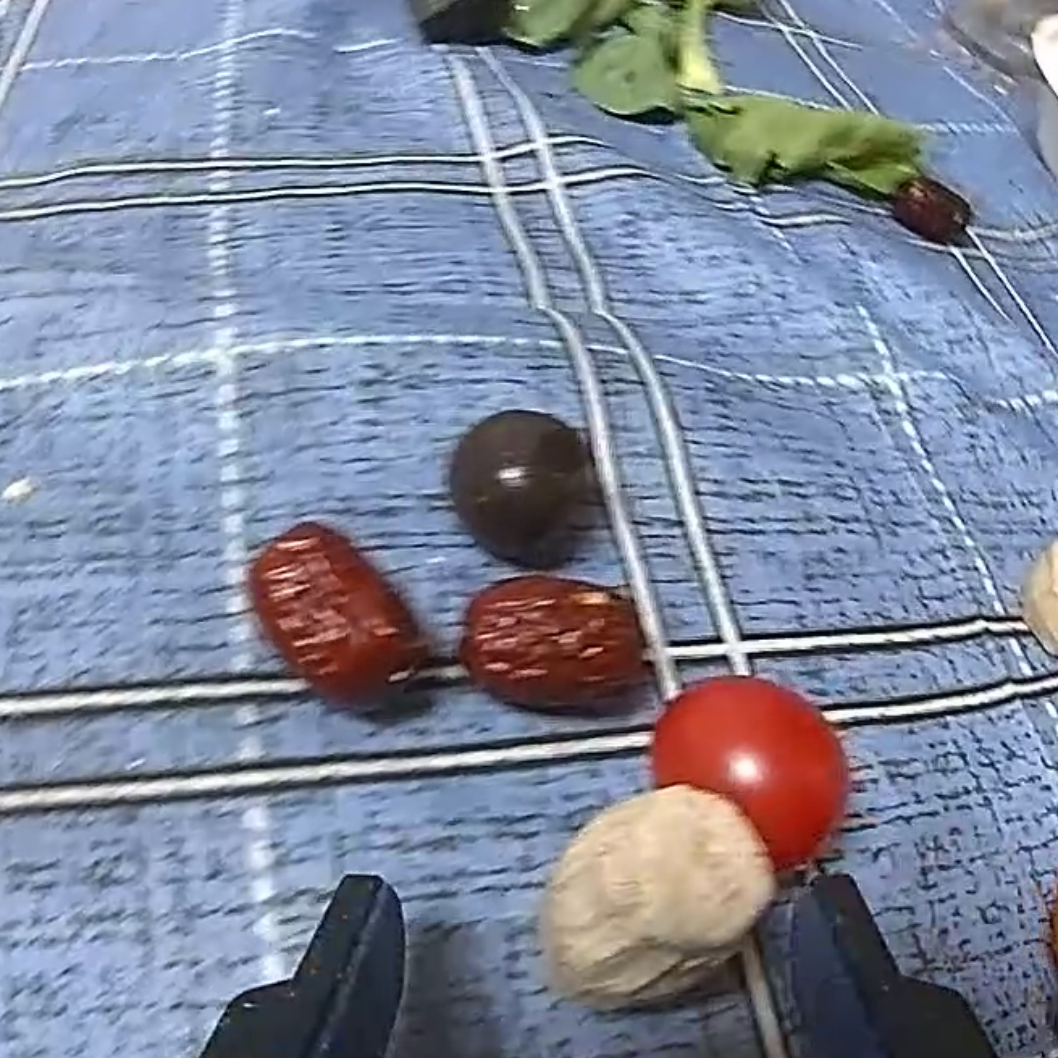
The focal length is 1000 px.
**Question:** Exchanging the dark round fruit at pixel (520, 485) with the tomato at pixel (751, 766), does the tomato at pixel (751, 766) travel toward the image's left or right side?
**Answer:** Left.

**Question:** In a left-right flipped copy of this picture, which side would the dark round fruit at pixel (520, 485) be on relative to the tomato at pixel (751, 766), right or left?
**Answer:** Right.

